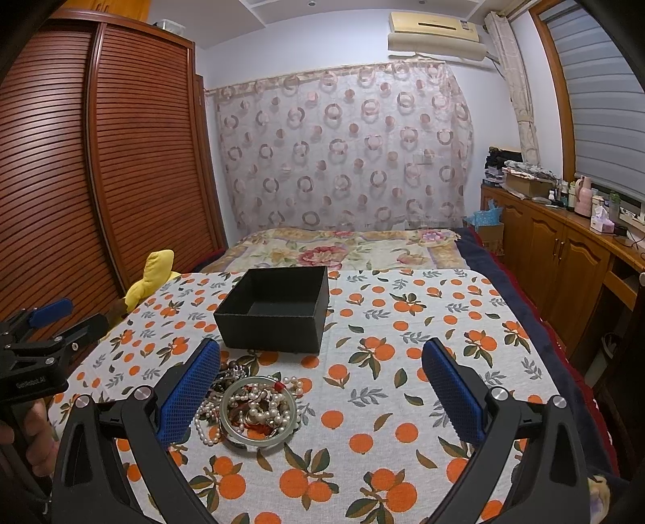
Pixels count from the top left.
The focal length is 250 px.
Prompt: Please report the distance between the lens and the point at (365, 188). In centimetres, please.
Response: 205.9

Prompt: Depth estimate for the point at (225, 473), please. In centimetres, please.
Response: 15.2

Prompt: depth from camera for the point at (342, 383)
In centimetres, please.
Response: 24.5

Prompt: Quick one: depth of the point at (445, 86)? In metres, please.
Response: 1.485

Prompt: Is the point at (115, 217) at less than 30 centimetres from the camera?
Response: no

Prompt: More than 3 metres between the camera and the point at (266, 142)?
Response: no

